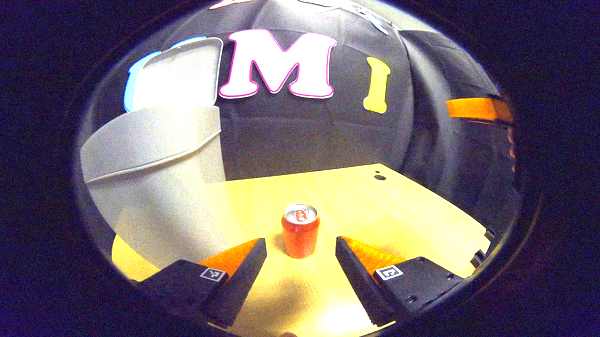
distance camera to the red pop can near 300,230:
8.7 in
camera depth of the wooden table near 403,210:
14.9 in
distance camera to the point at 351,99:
18.4 in
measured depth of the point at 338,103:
18.4 in
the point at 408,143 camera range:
26.1 in
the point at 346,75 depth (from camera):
16.0 in
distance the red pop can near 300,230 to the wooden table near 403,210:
14.3 in
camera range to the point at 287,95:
16.3 in
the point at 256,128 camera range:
17.9 in
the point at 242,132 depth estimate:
17.6 in
